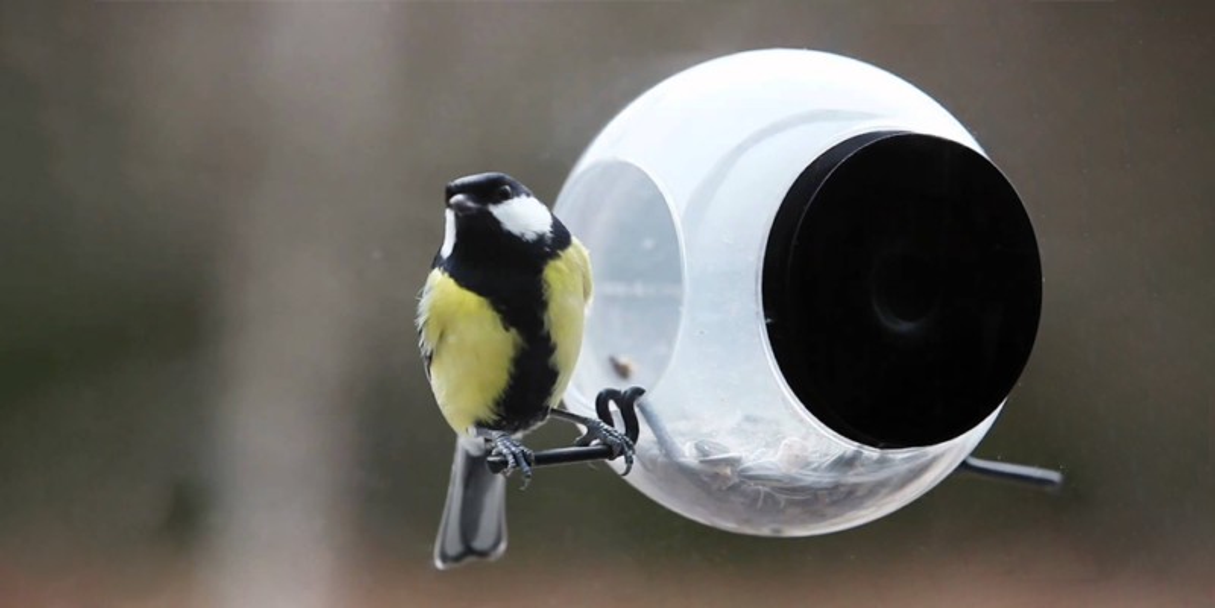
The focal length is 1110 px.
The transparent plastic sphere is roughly 15.3 cm across.
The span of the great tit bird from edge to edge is 5.1 cm.
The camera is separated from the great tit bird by 35.5 cm.
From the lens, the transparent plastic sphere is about 34.4 cm away.
